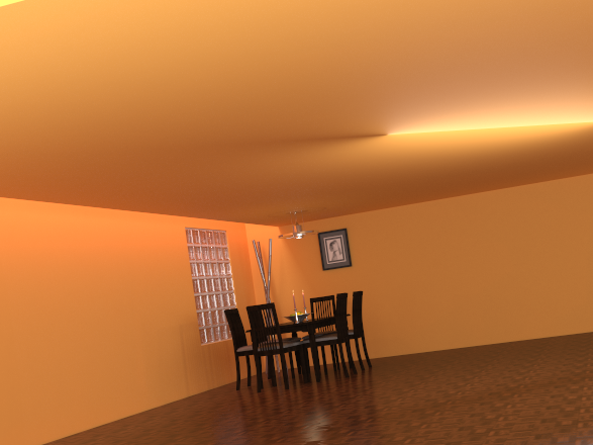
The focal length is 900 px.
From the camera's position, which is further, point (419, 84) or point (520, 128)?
point (520, 128)

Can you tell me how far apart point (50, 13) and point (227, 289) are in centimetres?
760

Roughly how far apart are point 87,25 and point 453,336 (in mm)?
7854

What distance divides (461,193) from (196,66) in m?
6.77

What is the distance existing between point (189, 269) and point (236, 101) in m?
5.35

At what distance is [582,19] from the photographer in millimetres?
3576

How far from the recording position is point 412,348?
33.7 feet

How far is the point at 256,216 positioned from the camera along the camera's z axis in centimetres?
938

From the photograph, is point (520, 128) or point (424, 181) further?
point (424, 181)

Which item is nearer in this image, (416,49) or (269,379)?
(416,49)

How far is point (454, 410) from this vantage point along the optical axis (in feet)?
17.1

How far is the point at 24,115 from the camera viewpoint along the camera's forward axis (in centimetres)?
393

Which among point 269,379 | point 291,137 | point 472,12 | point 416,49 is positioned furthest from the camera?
point 269,379

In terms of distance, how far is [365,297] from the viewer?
10.5 meters

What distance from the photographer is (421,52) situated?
12.3ft

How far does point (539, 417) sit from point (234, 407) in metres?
3.27

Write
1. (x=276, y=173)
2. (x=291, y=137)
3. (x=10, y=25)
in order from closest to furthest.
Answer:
(x=10, y=25) → (x=291, y=137) → (x=276, y=173)

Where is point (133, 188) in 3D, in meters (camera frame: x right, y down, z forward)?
(-1.13, -0.23, 6.36)

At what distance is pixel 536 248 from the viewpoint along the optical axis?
9.86 metres

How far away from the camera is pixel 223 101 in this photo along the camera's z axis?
415 cm

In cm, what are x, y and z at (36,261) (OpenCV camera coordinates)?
(-197, 30, 692)

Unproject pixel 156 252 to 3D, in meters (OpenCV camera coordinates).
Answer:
(-1.35, 0.29, 8.74)

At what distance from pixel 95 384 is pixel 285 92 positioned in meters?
4.08
